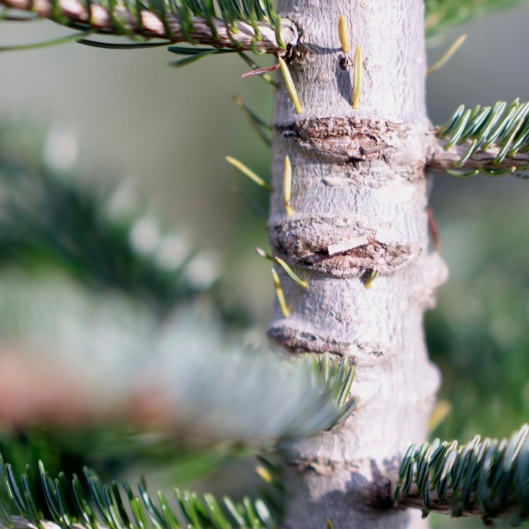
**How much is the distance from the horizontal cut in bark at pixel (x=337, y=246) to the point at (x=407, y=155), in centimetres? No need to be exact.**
~4cm

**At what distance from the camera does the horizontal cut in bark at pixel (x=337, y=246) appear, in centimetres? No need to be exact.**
I'd say 38cm.

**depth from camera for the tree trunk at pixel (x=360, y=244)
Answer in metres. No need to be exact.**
The tree trunk at pixel (x=360, y=244) sits about 0.39m away.

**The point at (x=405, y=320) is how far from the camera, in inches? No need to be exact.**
I'd say 16in.

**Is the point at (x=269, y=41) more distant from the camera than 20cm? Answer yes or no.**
yes

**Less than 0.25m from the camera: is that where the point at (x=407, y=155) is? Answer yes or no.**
no

